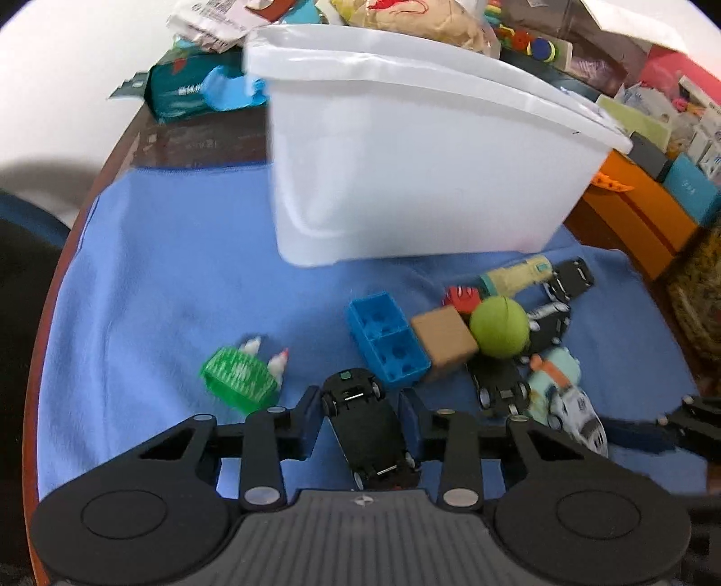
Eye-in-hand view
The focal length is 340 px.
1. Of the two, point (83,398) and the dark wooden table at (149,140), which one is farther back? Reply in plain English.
The dark wooden table at (149,140) sits farther back.
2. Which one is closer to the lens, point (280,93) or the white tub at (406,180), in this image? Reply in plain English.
point (280,93)
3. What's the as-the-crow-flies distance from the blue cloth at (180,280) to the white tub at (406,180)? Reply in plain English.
I'd say 15.3 cm.
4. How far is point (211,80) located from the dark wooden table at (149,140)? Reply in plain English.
I get 27.1 cm.
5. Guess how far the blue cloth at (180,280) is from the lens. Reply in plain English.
Maybe 19.7 cm.
